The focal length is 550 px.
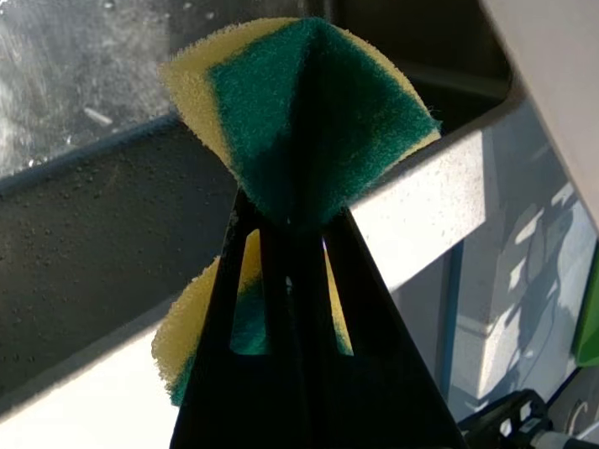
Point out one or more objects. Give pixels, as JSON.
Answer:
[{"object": "sponge", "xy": [299, 108]}]

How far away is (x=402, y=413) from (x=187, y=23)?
1.508ft

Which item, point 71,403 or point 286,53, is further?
point 71,403

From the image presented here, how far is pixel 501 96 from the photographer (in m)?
0.49

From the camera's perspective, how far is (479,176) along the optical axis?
1.542 feet

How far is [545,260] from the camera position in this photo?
67.0 cm

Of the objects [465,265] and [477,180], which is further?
[465,265]

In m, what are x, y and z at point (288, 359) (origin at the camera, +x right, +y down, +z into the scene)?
(-0.002, 0.020, 0.083)

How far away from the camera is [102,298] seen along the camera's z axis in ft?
1.00

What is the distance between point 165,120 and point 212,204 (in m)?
0.12

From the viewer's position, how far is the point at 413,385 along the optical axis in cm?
8.2

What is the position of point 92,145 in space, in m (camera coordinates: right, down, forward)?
(-0.171, -0.065, 0.432)

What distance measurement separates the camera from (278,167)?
3.94 inches

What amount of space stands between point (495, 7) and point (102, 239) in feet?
1.00

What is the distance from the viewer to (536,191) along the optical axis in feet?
1.89

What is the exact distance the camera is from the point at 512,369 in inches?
28.26

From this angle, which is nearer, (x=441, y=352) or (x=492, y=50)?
(x=492, y=50)

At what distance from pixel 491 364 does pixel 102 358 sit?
0.52 metres
